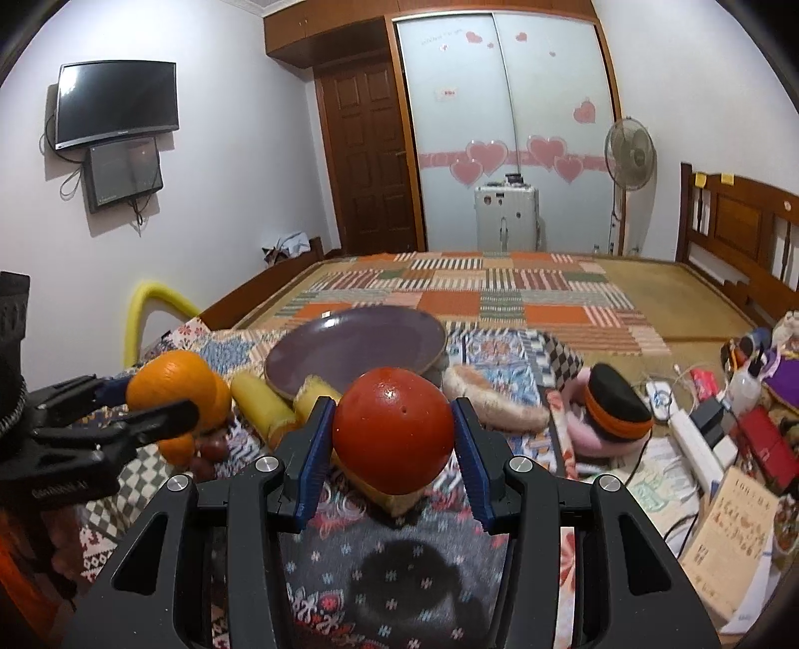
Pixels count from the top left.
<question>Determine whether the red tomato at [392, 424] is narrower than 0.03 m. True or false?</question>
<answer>false</answer>
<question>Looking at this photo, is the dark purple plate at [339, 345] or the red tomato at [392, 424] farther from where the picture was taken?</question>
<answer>I'd go with the dark purple plate.</answer>
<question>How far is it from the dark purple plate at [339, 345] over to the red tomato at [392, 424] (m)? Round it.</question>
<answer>Roughly 0.27 m in a straight line.</answer>
